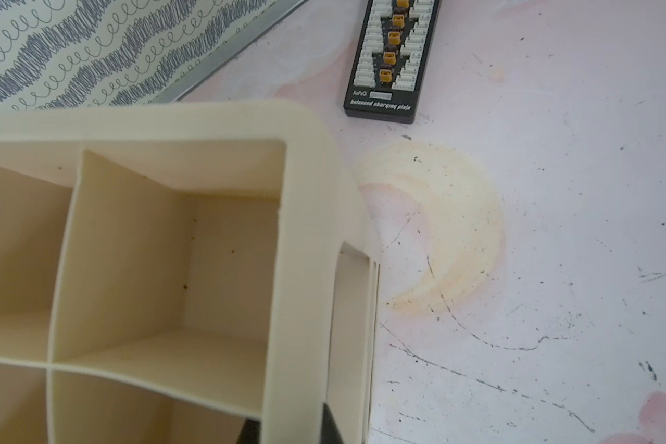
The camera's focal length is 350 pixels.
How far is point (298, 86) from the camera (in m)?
0.383
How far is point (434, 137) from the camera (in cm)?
32.8
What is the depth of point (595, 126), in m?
0.285
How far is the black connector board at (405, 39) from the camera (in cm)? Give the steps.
True size ≈ 6.8 cm
Endpoints: (361, 29), (430, 45)
Size in pixels = sqrt((430 - 361)^2 + (45 - 29)^2) = 71 px
Depth = focal length * true size / size in pixels = 350 * 6.8 / 71 = 33.5 cm
